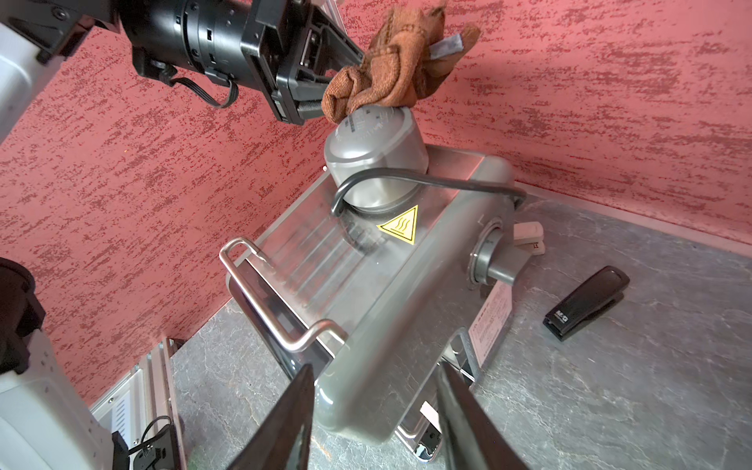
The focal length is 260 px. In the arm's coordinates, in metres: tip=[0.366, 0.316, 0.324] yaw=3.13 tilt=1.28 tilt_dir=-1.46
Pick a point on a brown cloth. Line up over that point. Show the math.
Brown cloth: at (398, 75)
Going straight down, the gripper lands: below the image
Gap right in the image: about 0.032 m
Gap up in the image: about 0.175 m
Image right, in the arm's axes = (cos(yaw), sin(yaw)) = (cos(3.13), sin(3.13)) = (-1.000, 0.012)
Image up, in the arm's axes = (-sin(yaw), cos(yaw)) = (-0.012, -1.000)
Move = gap right * image right + gap up * image up = 0.032 * (-1.000, 0.012) + 0.175 * (-0.012, -1.000) = (-0.034, -0.175) m
New position = tip + move = (0.366, 0.316) + (-0.034, -0.175) = (0.332, 0.141) m
Length of the move = sqrt((-0.034)^2 + (-0.175)^2) = 0.178 m
Lined up before moving (within 0.02 m)? 0.178 >= 0.02, so no
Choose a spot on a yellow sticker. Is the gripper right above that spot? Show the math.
Yellow sticker: at (400, 227)
Going straight down, the gripper lands: below the image
Gap right in the image: about 0.009 m
Gap up in the image: about 0.101 m
Image right, in the arm's axes = (cos(yaw), sin(yaw)) = (cos(3.13), sin(3.13)) = (-1.000, 0.012)
Image up, in the arm's axes = (-sin(yaw), cos(yaw)) = (-0.012, -1.000)
Move = gap right * image right + gap up * image up = 0.009 * (-1.000, 0.012) + 0.101 * (-0.012, -1.000) = (-0.010, -0.101) m
New position = tip + move = (0.366, 0.316) + (-0.010, -0.101) = (0.356, 0.215) m
Length of the move = sqrt((-0.010)^2 + (-0.101)^2) = 0.101 m
Lined up (within 0.02 m)? 0.101 >= 0.02, so no
